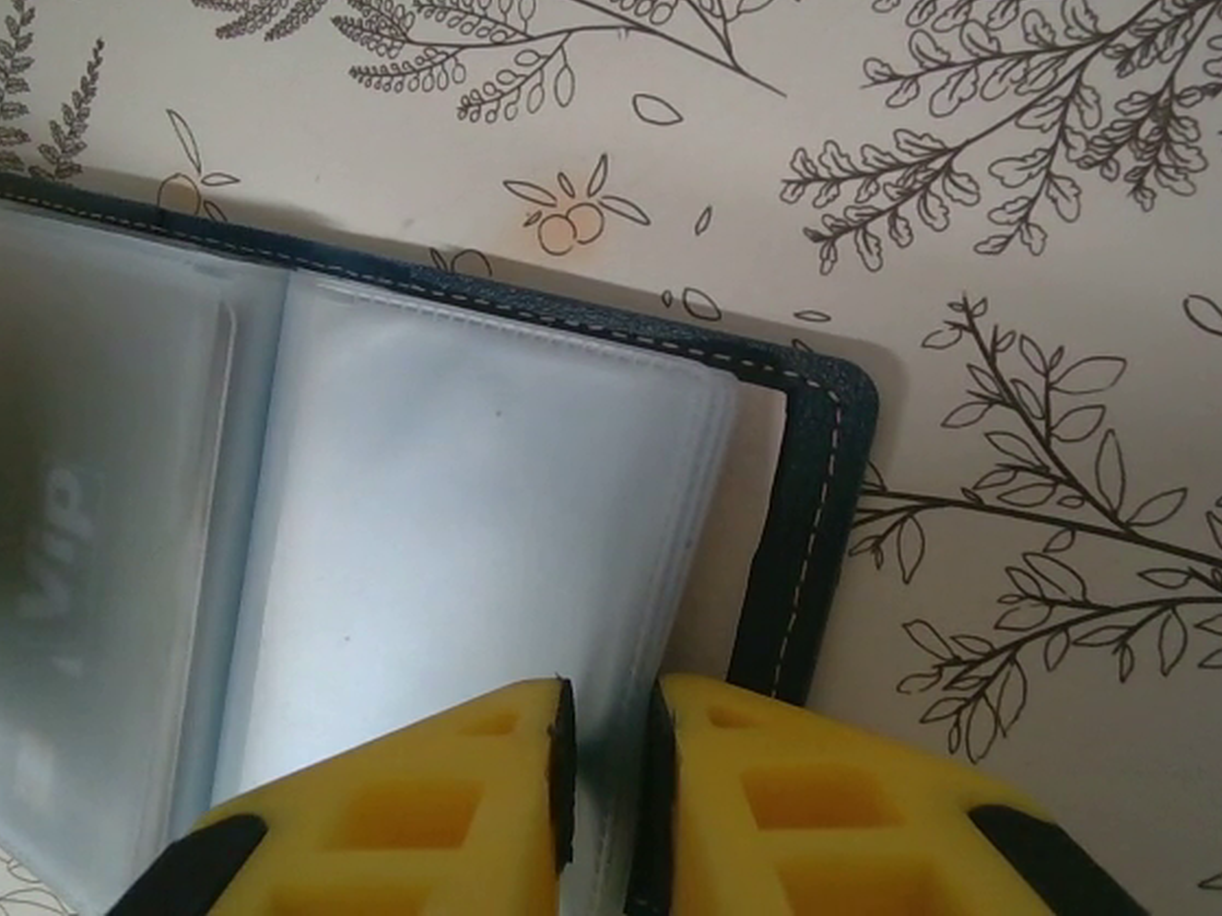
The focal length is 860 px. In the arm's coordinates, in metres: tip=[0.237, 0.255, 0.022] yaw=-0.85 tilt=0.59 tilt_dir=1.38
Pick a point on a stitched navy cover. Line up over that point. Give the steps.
Stitched navy cover: at (803, 525)
Where the gripper would land: (614, 713)
Gap right in the picture ≈ 0.020 m
Gap up in the picture ≈ 0.020 m
Picture right, in the arm's axes = (cos(yaw), sin(yaw)) = (cos(-0.85), sin(-0.85)) = (0.660, -0.751)
Picture up, in the arm's axes = (-sin(yaw), cos(yaw)) = (0.751, 0.660)
Move = gap right × picture right + gap up × picture up = 0.020 × (0.660, -0.751) + 0.020 × (0.751, 0.660) = (0.028, -0.002) m
Goal = tip + move = (0.237, 0.255) + (0.028, -0.002) = (0.265, 0.253) m
Length of the move = √(0.028² + (-0.002)²) = 0.028 m
Lined up already (within 0.02 m)? 0.028 ≥ 0.02, so no
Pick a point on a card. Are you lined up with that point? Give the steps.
Card: at (60, 567)
Where the gripper would land: (614, 713)
Gap right in the picture ≈ -0.084 m
Gap up in the picture ≈ 0.012 m
Picture right, in the arm's axes = (cos(yaw), sin(yaw)) = (cos(-0.85), sin(-0.85)) = (0.660, -0.751)
Picture up, in the arm's axes = (-sin(yaw), cos(yaw)) = (0.751, 0.660)
Move = gap right × picture right + gap up × picture up = -0.084 × (0.660, -0.751) + 0.012 × (0.751, 0.660) = (-0.046, 0.071) m
Goal = tip + move = (0.237, 0.255) + (-0.046, 0.071) = (0.191, 0.326) m
Length of the move = √((-0.046)² + 0.071²) = 0.085 m
Lined up (within 0.02 m)? 0.085 ≥ 0.02, so no
